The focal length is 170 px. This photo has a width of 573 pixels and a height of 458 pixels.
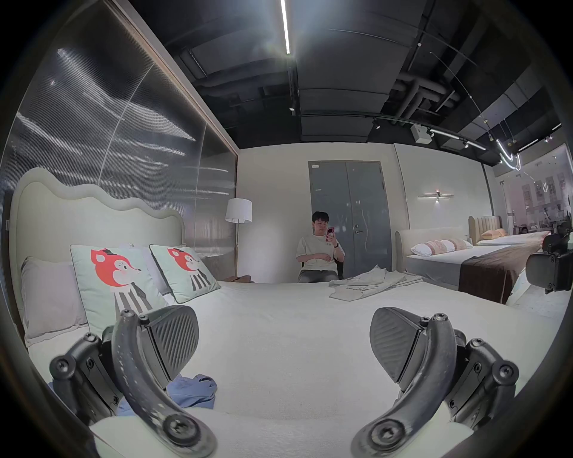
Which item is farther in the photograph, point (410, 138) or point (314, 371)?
point (410, 138)

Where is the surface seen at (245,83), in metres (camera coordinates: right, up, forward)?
(-0.711, 2.468, 2.121)

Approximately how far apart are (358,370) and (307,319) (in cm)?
34.2

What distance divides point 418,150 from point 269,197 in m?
3.441

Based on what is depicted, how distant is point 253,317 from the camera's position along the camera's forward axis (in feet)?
2.094

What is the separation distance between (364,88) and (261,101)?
2136 millimetres

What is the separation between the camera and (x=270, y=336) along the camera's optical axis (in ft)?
1.565

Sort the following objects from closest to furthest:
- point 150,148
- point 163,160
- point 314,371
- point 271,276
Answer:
1. point 314,371
2. point 150,148
3. point 163,160
4. point 271,276

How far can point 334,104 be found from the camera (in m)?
1.985

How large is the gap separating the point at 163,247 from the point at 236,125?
3353 mm

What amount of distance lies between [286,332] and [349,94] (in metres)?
2.648

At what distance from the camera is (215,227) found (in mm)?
2244

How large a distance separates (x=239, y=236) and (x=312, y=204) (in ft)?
4.517

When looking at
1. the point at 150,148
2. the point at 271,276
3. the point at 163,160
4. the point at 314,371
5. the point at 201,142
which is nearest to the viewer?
the point at 314,371

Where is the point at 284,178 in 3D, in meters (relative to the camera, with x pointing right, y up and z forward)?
(-0.041, 0.906, 2.962)

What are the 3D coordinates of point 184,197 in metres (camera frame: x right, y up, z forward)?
(-1.097, 0.333, 1.592)

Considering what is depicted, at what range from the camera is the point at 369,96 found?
170.0 centimetres

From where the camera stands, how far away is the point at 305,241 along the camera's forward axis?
6.345ft

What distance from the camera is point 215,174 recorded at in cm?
231.5

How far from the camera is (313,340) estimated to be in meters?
0.445

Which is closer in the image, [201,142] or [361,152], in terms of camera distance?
[201,142]

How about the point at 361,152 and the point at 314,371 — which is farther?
the point at 361,152

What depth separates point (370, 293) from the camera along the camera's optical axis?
31.82 inches
